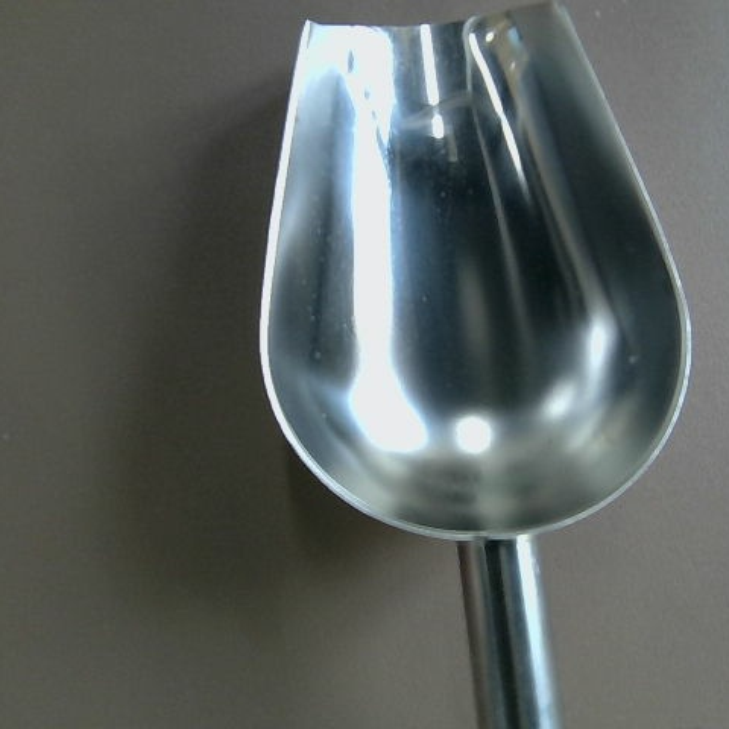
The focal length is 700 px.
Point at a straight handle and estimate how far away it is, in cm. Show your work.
Pixel: (517, 691)
Edges: (470, 639), (547, 630)
Size in pixels = sqrt((547 - 470)^2 + (639 - 630)^2) = 78 px
Physical size ≈ 2.1 cm
Distance = focal length * physical size / size in pixels = 700 * 2.1 / 78 = 18.8 cm
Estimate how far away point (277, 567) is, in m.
0.194
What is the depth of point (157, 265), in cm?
19.9
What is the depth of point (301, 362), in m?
0.171
